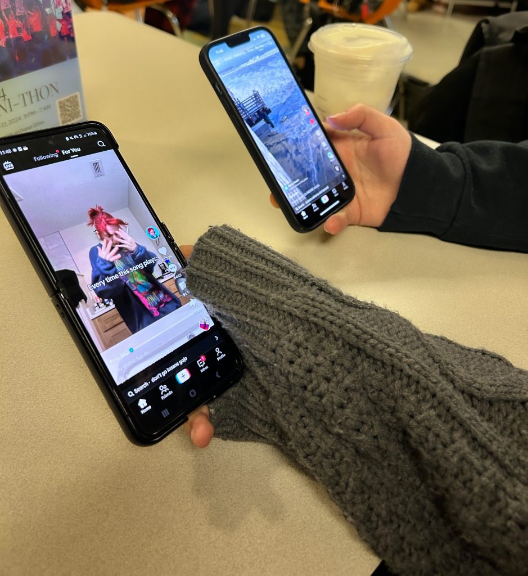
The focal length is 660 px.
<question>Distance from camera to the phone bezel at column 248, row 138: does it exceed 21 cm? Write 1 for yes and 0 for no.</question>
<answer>1</answer>
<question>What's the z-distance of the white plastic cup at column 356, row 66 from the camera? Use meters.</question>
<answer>about 0.563 m</answer>
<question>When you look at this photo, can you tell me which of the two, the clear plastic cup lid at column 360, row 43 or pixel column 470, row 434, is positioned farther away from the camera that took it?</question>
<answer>the clear plastic cup lid at column 360, row 43</answer>
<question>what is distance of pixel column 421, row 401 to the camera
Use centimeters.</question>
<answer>about 35.7 cm</answer>
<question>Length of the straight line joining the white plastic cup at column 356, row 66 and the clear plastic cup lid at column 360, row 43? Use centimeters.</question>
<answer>about 3.1 cm</answer>
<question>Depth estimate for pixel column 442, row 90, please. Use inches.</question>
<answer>about 27.5 in</answer>
